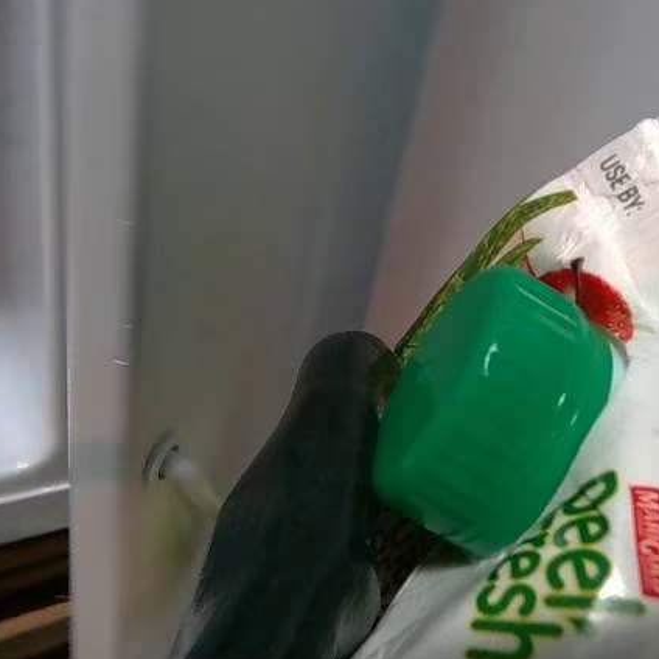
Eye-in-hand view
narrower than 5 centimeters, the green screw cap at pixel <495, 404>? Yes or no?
yes
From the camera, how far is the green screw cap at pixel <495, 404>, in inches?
From the viewpoint of this photo, the green screw cap at pixel <495, 404> is 2 inches away.
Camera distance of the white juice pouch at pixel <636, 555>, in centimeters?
The distance from the camera to the white juice pouch at pixel <636, 555> is 6 centimeters.
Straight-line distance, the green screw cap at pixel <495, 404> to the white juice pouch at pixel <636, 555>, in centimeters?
A straight line from the green screw cap at pixel <495, 404> to the white juice pouch at pixel <636, 555> would be 2 centimeters long.
